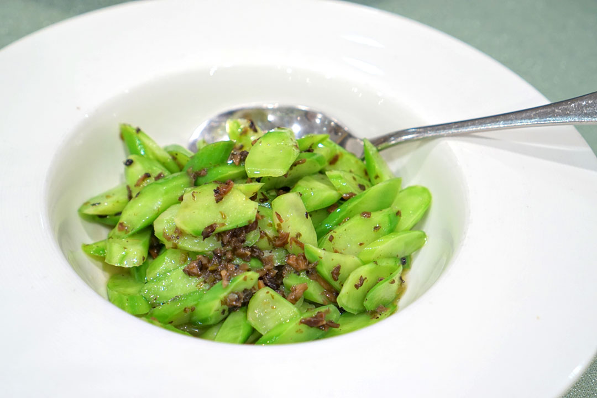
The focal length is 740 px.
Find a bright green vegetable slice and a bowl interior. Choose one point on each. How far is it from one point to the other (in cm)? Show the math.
Bright green vegetable slice: pixel (299, 328), depth ≈ 29.6 cm
Bowl interior: pixel (225, 93), depth ≈ 41.9 cm
Gap in the image plane ≈ 11.9 cm
Depth gap = 41.9 − 29.6 = 12.3 cm
Total distance = √(gap in the image plane² + depth gap²) = √(11.9² + 12.3²) = 17.1 cm
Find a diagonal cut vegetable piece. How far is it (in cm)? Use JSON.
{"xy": [214, 210], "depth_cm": 32.5}
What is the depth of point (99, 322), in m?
0.278
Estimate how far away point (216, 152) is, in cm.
36.1
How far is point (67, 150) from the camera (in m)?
0.356
